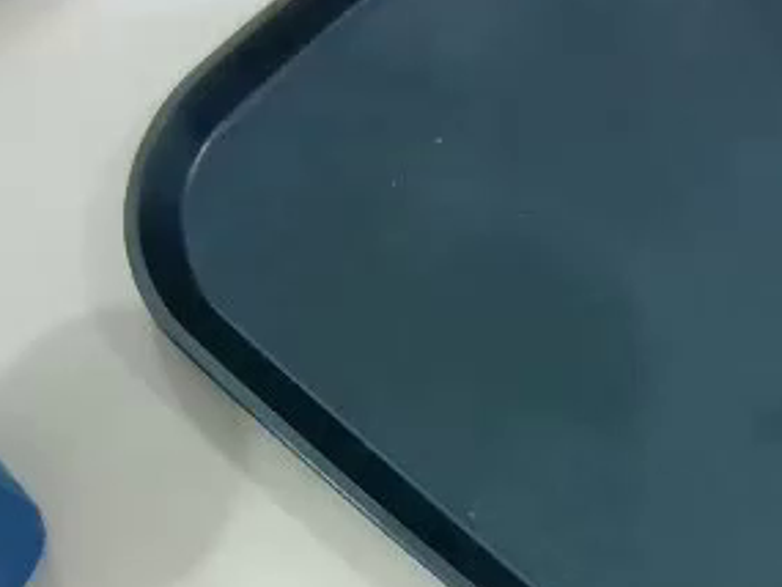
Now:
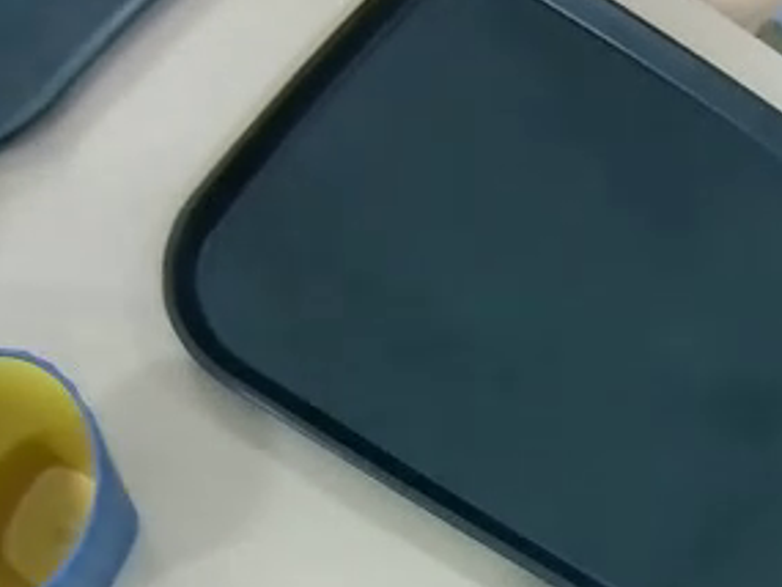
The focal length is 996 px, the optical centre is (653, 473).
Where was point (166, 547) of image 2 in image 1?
[80, 582]
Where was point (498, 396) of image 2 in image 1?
[609, 428]
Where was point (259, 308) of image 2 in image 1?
[265, 245]
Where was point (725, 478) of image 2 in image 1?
out of view
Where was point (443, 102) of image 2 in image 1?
out of view
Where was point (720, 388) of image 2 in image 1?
out of view
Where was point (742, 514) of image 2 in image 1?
out of view
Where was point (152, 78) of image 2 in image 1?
out of view
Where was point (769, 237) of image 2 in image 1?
out of view
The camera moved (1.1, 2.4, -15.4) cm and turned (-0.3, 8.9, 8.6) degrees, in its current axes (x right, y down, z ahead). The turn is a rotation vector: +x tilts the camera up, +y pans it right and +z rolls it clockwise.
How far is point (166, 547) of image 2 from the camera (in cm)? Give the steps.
Match in image 1: (80, 582)
Lens distortion: too large to triangulate
Depth by eye ≈ 36.2 cm
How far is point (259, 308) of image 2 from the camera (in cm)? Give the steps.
Match in image 1: (265, 245)
Lens distortion: too large to triangulate
Depth by eye ≈ 38.9 cm
